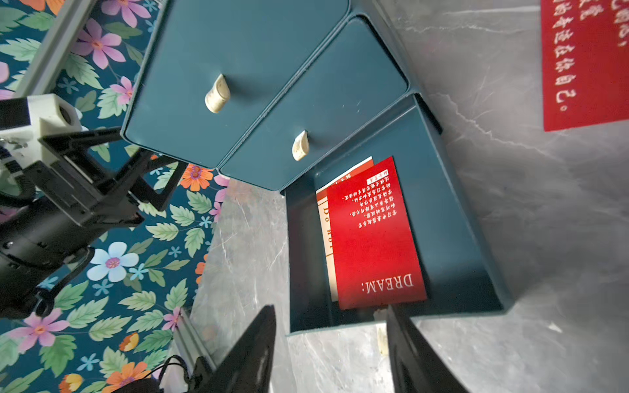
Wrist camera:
How far am I from the cream postcard at x=327, y=238, measured at the fingertips?
Answer: The cream postcard at x=327, y=238 is 19.7 cm away.
